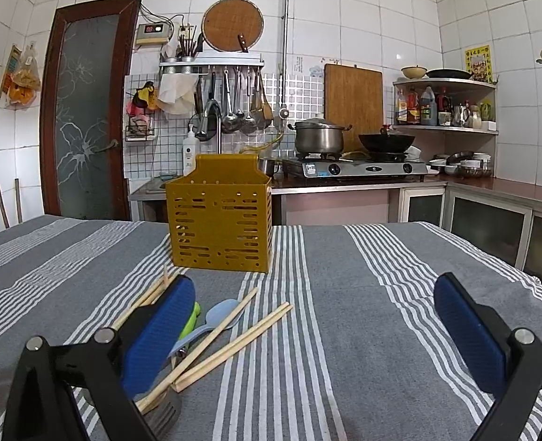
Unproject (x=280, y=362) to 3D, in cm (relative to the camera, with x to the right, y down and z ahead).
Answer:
(0.5, 12.4, 23.3)

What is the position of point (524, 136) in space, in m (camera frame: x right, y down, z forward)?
(1.529, -0.478, 1.199)

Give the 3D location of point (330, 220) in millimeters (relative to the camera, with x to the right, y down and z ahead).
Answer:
(266, 1, 1290)

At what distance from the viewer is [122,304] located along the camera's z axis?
0.314m

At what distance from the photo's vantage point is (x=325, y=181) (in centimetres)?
124.3

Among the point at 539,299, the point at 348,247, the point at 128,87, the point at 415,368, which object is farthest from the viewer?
the point at 128,87

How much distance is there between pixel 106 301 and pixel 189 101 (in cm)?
131.5

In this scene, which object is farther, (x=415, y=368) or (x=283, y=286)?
(x=283, y=286)

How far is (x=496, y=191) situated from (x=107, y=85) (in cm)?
214.7

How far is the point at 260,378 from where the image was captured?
0.214m

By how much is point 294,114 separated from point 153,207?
989 mm

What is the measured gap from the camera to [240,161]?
460 millimetres

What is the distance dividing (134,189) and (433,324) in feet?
5.450

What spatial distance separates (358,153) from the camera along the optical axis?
161.8cm

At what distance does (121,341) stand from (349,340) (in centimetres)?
23.0

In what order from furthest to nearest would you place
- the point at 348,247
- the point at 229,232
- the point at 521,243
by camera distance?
the point at 521,243
the point at 348,247
the point at 229,232

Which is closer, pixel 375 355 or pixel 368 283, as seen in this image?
pixel 375 355

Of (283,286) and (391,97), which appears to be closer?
(283,286)

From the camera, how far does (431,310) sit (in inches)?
10.64

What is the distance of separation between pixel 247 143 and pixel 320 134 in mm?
465

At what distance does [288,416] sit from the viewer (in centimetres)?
17.4

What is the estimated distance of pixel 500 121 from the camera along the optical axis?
1.366 m

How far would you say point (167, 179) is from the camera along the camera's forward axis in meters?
1.429
